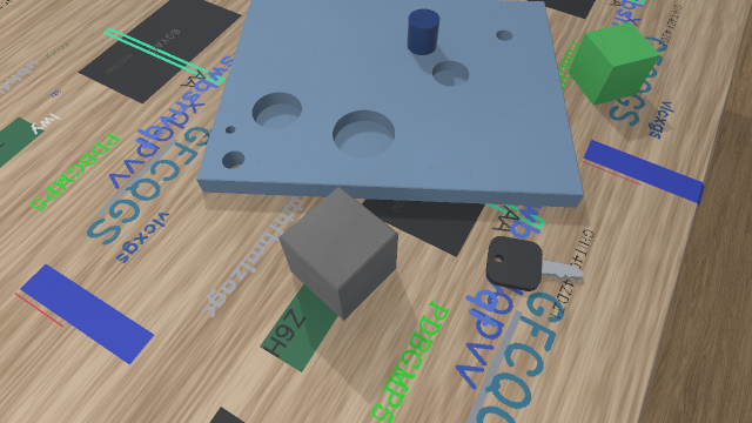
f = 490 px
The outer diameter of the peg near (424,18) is 18 mm.
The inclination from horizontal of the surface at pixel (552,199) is 88 degrees.
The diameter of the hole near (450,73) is 21 mm.
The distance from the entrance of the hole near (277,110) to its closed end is 9 mm.
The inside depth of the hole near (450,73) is 7 mm.
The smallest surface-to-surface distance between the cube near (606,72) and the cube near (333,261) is 153 mm.
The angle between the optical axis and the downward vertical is 32 degrees.
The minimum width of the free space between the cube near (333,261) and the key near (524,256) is 41 mm.
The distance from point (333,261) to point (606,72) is 183 mm.
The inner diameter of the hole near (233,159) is 11 mm.
